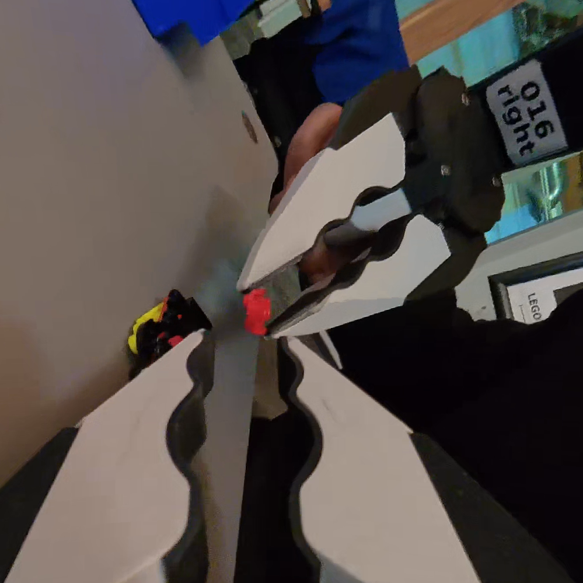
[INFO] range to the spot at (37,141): 181 mm.
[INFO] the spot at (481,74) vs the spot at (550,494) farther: The spot at (481,74).
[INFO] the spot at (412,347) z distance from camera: 391 mm.
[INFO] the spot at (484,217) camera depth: 241 mm.
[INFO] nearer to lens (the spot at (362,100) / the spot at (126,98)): The spot at (362,100).
